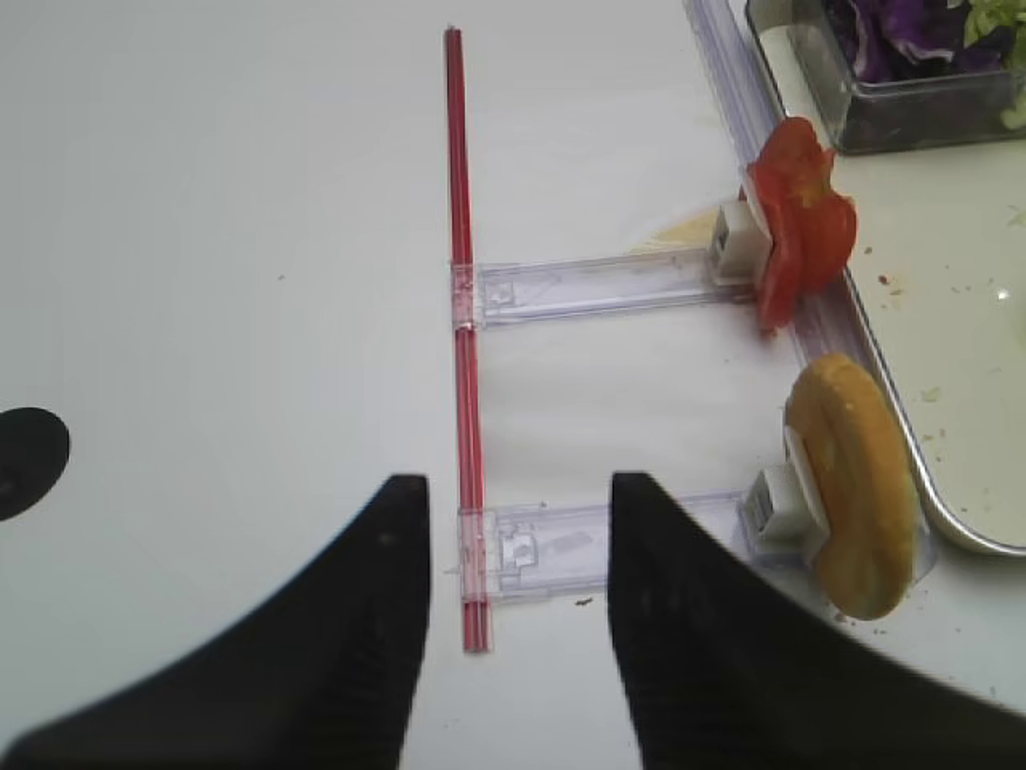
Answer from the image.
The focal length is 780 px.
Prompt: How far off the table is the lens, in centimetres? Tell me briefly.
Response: The camera is at 32.6 cm.

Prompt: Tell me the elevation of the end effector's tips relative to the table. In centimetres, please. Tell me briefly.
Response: The tips are 21.0 cm up.

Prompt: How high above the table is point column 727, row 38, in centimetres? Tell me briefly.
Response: It's 0.0 cm up.

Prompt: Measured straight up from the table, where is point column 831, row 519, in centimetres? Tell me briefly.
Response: Its height is 5.2 cm.

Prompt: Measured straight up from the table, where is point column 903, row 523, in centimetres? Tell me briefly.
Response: Its height is 8.9 cm.

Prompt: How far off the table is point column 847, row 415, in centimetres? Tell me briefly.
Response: Its height is 9.1 cm.

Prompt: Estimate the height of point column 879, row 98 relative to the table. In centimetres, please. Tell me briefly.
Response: It's 3.8 cm up.

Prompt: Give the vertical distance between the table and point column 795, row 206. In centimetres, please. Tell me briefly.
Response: It's 4.1 cm up.

